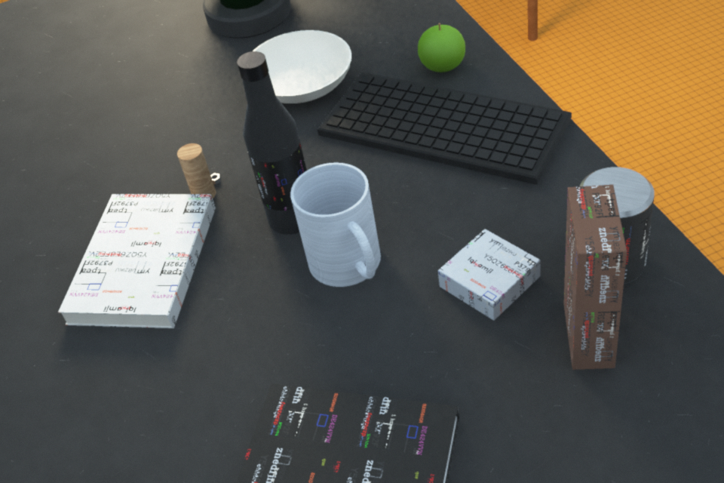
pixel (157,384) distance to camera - 99 cm
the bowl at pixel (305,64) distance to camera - 135 cm
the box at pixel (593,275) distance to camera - 83 cm
